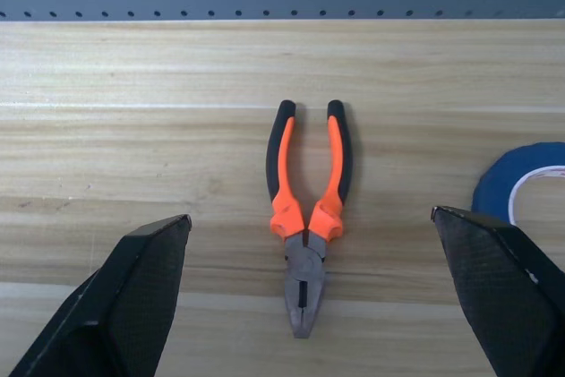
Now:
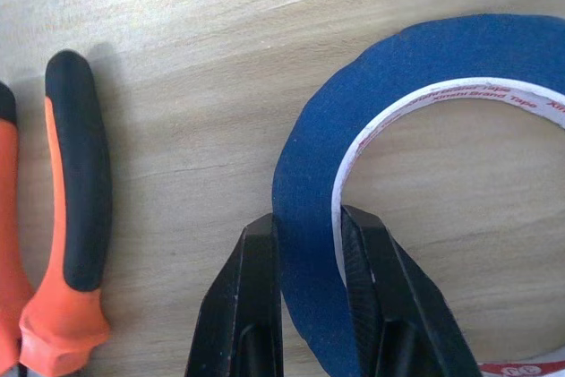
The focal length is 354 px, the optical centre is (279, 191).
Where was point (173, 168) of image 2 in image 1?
[381, 166]
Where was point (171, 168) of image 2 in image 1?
[380, 165]
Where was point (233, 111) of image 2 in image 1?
[415, 147]
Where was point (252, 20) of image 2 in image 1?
[426, 112]
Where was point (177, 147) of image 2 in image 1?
[384, 157]
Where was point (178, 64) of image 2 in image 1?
[387, 121]
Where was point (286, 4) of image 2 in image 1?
[443, 109]
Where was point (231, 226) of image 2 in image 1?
[411, 198]
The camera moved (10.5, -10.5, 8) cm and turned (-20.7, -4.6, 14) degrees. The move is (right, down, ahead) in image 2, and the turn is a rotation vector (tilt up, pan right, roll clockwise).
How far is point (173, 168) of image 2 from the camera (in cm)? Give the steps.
Match in image 1: (381, 166)
Lens distortion: small
Without the rotation = (381, 166) rotated by (20.7, 4.6, -14) degrees = (399, -6)
Shift in x = 399 - 173 = 226 px
Pixels from centre = 399 - 279 = 120 px
Depth = (focal length * move right - pixels from centre * move ahead) / shift = (354 * 10.5 - 120 * 8) / 226 = (3717 - 960) / 226 = 2757 / 226 = 12.2 cm
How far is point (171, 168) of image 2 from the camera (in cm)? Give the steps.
Match in image 1: (380, 165)
Lens distortion: small
Without the rotation = (380, 165) rotated by (20.7, 4.6, -14) degrees = (397, -7)
Shift in x = 397 - 171 = 226 px
Pixels from centre = 397 - 279 = 118 px
Depth = (focal length * move right - pixels from centre * move ahead) / shift = (354 * 10.5 - 118 * 8) / 226 = (3717 - 944) / 226 = 2773 / 226 = 12.3 cm
